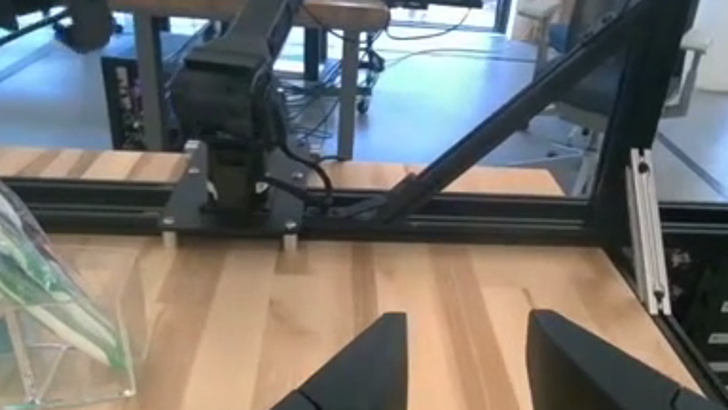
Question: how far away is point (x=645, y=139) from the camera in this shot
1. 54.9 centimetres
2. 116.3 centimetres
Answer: 1. 54.9 centimetres

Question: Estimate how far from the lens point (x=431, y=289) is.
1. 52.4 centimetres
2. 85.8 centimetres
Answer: 1. 52.4 centimetres

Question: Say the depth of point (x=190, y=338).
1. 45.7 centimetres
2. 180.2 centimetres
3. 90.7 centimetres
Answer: 1. 45.7 centimetres

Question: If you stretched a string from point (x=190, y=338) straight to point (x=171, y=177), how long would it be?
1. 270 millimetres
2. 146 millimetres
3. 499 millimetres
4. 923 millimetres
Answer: 1. 270 millimetres

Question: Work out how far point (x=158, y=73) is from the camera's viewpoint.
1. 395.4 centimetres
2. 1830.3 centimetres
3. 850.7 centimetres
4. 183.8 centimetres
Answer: 4. 183.8 centimetres

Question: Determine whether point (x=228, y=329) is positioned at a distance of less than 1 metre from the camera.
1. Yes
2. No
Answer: 1. Yes

